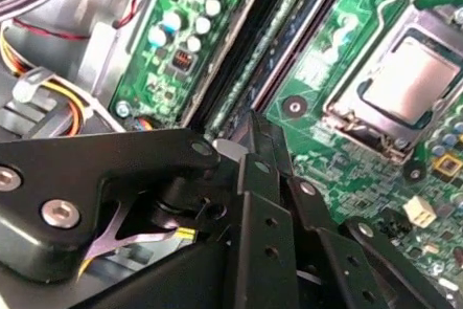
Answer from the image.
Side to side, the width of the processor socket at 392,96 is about 0.066 meters.
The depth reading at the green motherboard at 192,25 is 0.181 meters.
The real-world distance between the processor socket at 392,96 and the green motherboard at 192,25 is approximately 0.097 meters.
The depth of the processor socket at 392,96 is 0.192 meters.
